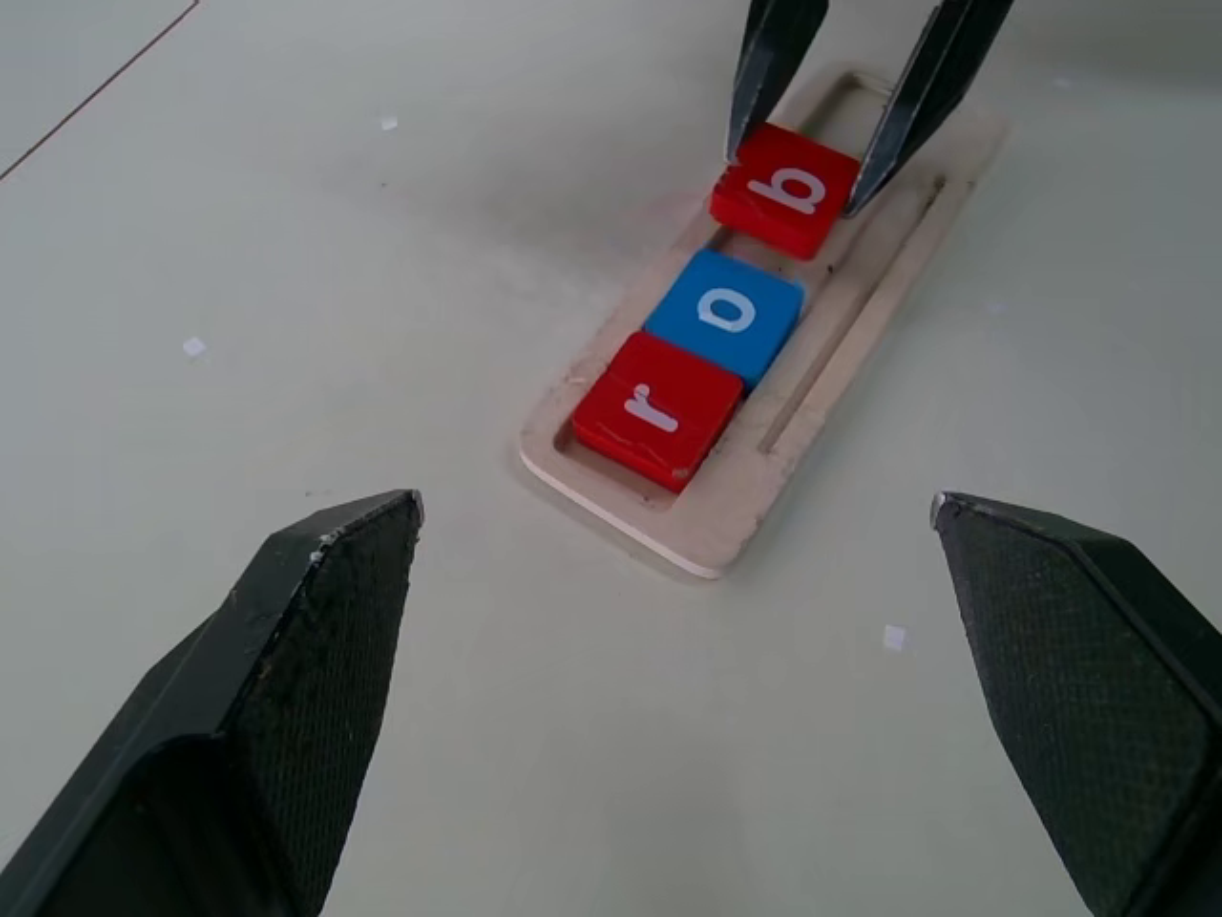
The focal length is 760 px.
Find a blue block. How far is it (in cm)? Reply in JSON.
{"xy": [732, 314], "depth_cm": 18.5}
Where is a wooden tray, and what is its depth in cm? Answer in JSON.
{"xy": [875, 253], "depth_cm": 20.0}
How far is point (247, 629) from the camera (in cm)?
6.4
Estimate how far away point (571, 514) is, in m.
0.172
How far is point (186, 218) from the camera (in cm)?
21.4
